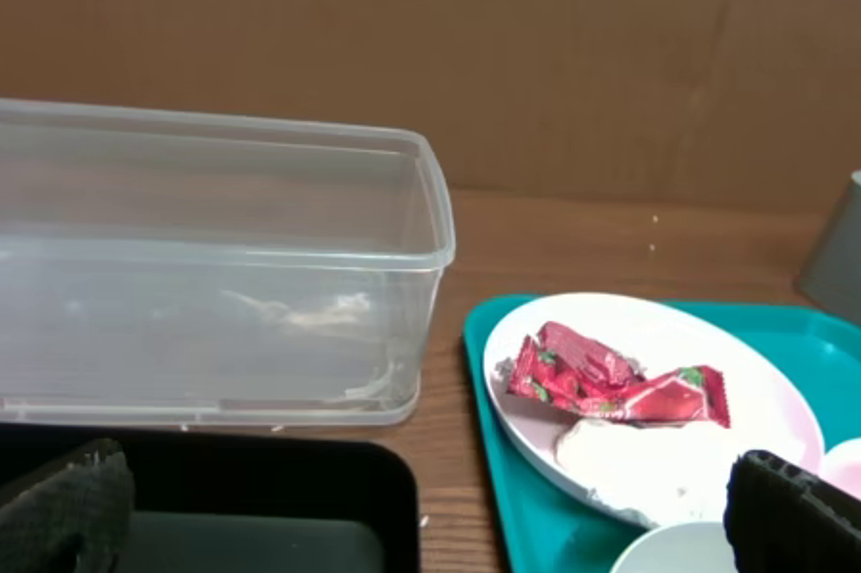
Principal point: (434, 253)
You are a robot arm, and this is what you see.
Using the camera axes x right, y down, z forward, what are the x, y, z coordinates of the red crinkled snack wrapper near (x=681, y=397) in mm?
Answer:
(134, 77, 336)
